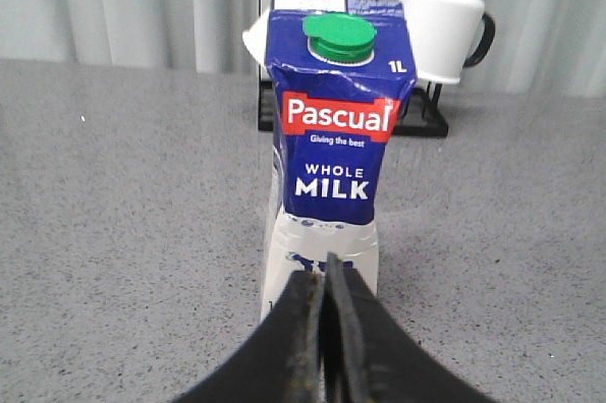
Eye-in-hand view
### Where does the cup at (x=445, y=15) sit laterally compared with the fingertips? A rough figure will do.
Right: 0.12 m.

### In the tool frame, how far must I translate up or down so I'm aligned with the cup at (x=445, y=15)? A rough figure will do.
Up: 0.06 m.

